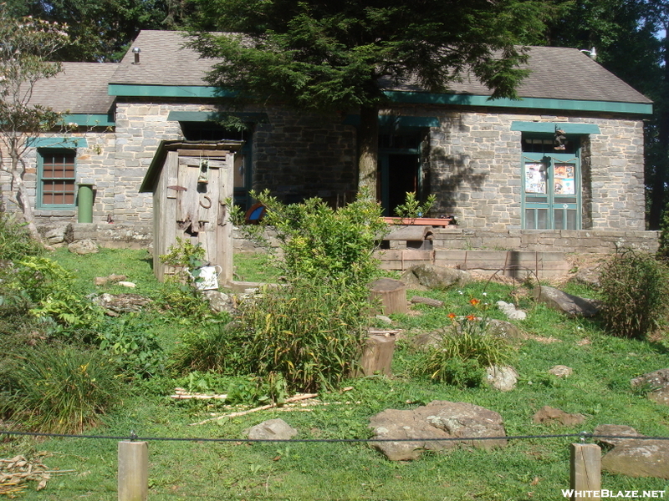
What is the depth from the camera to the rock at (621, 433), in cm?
521.1
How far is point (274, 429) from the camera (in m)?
5.273
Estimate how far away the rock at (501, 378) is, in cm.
662.1
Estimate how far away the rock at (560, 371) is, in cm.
712.9
